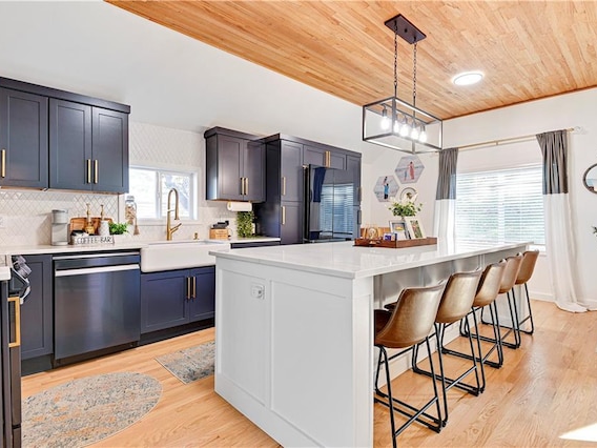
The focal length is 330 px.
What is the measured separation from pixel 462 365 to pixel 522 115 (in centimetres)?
405

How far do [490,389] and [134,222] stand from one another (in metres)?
3.75

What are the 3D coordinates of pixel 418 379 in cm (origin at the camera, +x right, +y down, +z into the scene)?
(91, 117, 249)

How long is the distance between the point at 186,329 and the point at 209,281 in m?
0.56

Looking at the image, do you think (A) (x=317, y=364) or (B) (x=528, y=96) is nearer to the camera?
(A) (x=317, y=364)

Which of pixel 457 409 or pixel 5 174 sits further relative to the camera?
pixel 5 174

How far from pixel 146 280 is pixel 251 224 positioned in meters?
1.91

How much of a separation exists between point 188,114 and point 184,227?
4.57ft

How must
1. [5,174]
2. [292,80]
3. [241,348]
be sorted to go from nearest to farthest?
[241,348] → [5,174] → [292,80]

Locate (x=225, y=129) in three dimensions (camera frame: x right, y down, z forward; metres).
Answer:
(-0.94, -1.21, 4.25)

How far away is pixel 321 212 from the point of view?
16.3 ft

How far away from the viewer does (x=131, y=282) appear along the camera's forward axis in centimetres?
307

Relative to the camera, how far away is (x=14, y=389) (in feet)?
5.19

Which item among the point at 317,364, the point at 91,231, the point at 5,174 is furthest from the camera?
the point at 91,231

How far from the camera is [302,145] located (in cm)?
487

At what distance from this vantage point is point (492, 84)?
426 centimetres

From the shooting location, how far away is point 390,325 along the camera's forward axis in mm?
1644

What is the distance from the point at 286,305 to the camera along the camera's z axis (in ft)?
5.80

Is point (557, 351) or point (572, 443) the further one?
point (557, 351)

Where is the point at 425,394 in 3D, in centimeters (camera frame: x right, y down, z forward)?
(87, 117, 225)

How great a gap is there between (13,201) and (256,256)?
2.60 m

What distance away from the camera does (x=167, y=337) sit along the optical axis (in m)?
3.40

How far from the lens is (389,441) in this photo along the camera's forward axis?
70.7 inches
